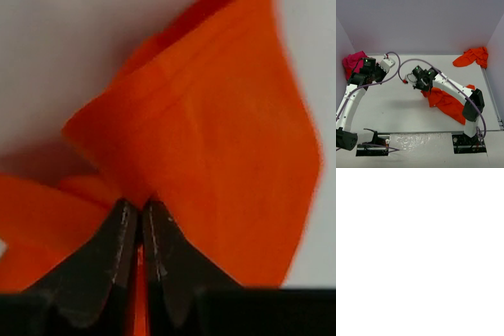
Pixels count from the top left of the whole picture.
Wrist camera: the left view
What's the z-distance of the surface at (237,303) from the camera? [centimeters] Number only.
3.3
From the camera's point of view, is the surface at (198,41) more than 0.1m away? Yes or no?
Yes.
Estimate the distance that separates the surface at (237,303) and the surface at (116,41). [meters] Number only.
0.210
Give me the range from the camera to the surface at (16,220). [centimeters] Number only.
21.2
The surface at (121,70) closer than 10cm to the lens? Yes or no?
No.
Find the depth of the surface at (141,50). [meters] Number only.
0.231
